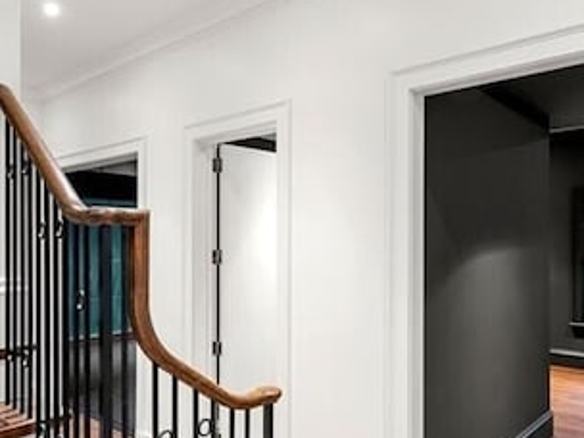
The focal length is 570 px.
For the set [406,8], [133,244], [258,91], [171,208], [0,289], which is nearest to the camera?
[133,244]

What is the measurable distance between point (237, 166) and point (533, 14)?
2.26 meters

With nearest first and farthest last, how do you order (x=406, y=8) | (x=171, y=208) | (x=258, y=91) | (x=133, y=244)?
1. (x=133, y=244)
2. (x=406, y=8)
3. (x=258, y=91)
4. (x=171, y=208)

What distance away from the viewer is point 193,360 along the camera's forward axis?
3559mm

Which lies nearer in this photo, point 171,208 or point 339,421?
point 339,421

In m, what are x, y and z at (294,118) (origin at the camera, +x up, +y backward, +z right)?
(0.51, -2.94, 0.02)

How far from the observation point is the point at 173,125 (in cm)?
371

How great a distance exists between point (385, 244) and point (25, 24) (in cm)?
282

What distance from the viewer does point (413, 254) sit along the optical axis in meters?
2.45

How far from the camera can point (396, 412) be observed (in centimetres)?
244

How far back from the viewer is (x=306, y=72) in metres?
2.89

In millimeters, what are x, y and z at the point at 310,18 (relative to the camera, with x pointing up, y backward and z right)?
(998, -2894, 96)

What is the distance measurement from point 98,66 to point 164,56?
818mm

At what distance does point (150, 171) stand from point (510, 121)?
2.42 m

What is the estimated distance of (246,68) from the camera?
322cm

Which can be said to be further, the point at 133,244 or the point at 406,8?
the point at 406,8

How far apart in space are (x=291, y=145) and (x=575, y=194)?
5.24m

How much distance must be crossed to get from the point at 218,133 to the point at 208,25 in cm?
64

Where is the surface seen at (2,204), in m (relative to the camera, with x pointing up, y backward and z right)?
(0.05, -2.07, -1.03)

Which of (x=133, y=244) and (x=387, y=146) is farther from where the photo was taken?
(x=387, y=146)

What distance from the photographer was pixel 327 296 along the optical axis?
276cm

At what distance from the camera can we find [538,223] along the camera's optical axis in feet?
14.2

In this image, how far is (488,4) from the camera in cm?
224
